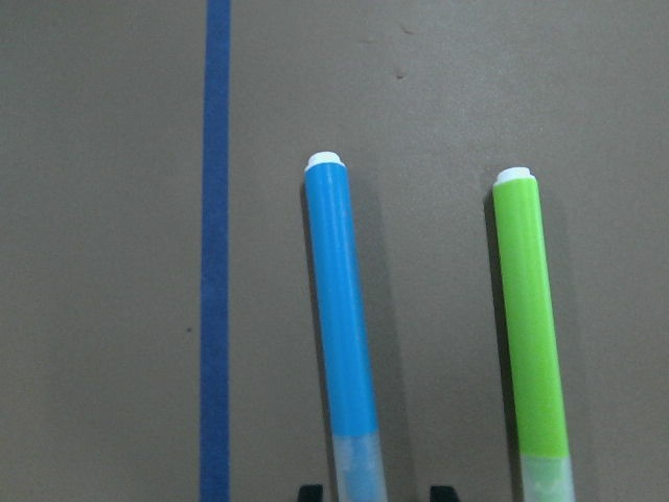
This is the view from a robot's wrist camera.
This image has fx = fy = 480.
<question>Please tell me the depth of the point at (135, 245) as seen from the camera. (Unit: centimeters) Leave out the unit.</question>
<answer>17.9</answer>
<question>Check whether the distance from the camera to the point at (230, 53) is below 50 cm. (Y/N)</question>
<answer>Y</answer>
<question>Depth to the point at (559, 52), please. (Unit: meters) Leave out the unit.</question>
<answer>0.194</answer>
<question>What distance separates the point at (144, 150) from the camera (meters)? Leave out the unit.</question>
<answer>0.188</answer>
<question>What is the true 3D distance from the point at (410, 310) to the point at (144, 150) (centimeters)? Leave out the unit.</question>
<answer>11.9</answer>
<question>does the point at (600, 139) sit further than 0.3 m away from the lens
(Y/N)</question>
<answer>N</answer>
